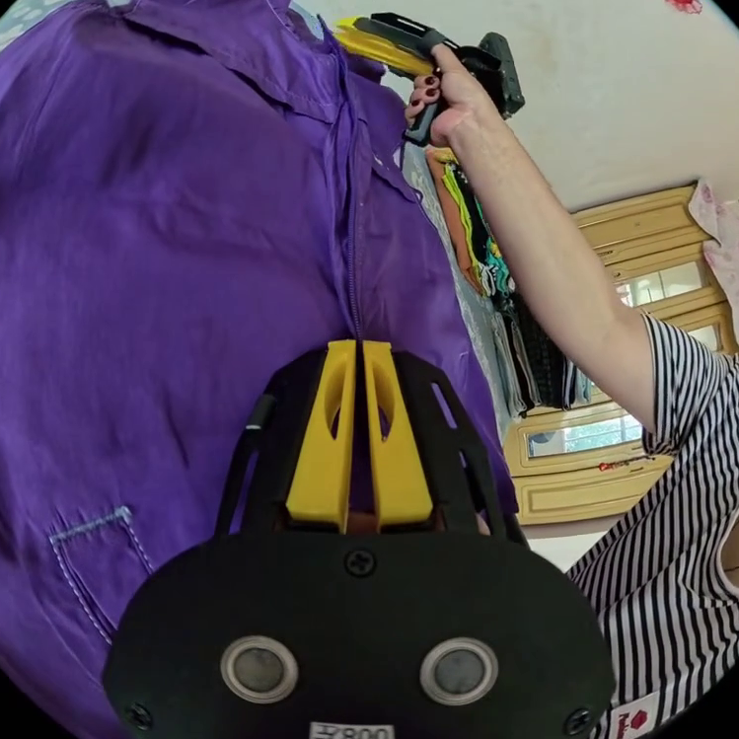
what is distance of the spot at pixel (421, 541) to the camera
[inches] Approximately 2.1 in.
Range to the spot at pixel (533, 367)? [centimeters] Looks like 104.4 cm.
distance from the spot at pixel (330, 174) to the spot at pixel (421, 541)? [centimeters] Somewhere around 26.1 cm.
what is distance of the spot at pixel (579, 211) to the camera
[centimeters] About 140.7 cm.
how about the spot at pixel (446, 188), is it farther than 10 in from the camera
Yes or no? Yes
